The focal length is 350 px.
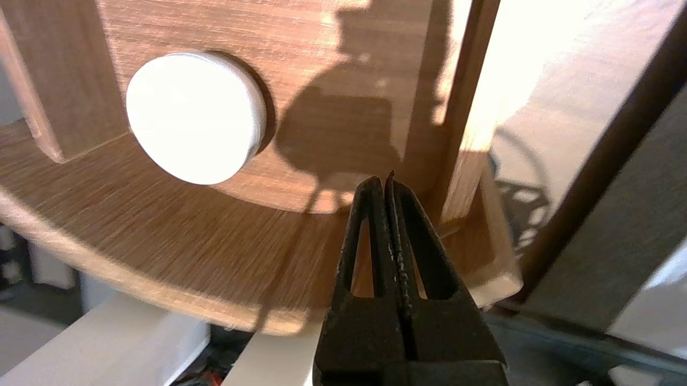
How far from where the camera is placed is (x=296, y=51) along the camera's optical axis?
22.4 cm

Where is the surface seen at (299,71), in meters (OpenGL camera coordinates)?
(-0.030, 0.082, -0.230)

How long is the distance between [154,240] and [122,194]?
0.045 metres

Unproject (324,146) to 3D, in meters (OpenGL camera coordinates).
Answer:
(-0.015, 0.035, -0.254)

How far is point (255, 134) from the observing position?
8.34 inches

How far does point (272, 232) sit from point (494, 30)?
0.638ft

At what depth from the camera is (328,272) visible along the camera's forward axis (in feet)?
0.717

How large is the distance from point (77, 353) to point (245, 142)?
0.155m

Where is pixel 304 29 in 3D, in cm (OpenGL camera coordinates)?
(-2.5, 10.3, -21.6)

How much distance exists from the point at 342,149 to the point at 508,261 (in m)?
0.140

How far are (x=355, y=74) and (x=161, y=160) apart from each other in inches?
5.31

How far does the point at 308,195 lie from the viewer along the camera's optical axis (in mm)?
277

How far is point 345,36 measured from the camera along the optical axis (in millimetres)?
213

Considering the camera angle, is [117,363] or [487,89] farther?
[117,363]

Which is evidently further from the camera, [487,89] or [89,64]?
[89,64]

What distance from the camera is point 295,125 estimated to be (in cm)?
25.1

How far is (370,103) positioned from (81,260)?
0.211 metres

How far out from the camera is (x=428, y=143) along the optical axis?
235mm

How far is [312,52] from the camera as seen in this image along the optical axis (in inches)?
8.75

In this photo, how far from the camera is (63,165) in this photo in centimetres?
23.3
